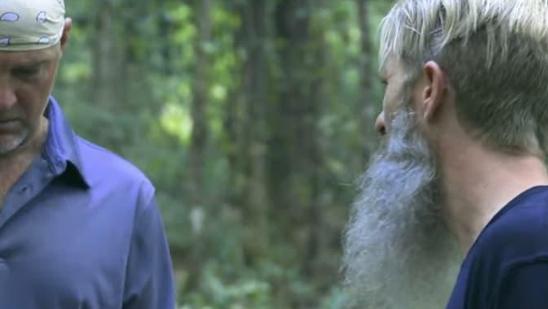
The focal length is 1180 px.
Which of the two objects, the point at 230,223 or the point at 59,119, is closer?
the point at 59,119

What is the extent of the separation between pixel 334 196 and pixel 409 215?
1577cm

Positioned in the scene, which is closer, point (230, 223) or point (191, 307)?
point (191, 307)

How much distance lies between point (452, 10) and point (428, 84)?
163 millimetres

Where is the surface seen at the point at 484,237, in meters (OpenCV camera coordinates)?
(0.39, 0.15, 2.22)

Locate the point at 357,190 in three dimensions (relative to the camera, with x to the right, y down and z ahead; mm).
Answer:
(228, 99, 3237)

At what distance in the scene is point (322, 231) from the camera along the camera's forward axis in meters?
16.6

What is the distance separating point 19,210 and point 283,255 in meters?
13.3

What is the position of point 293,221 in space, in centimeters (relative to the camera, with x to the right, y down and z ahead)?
(28, 98, 1721)

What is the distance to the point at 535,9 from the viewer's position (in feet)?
7.79

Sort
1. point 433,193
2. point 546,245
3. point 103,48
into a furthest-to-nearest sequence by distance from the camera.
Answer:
point 103,48 > point 433,193 > point 546,245

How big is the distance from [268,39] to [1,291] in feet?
43.5

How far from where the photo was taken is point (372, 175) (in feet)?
9.03

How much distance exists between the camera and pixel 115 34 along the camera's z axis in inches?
834

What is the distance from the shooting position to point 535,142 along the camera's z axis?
2429 millimetres

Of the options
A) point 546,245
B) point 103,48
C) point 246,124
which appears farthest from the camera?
point 103,48

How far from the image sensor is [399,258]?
281cm

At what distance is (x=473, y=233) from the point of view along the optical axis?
2.43 meters

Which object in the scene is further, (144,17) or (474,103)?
(144,17)

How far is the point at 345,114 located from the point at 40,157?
13369 mm

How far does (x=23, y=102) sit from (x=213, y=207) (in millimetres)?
15527

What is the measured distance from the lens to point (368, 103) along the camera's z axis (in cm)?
1214

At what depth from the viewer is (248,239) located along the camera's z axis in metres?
15.6
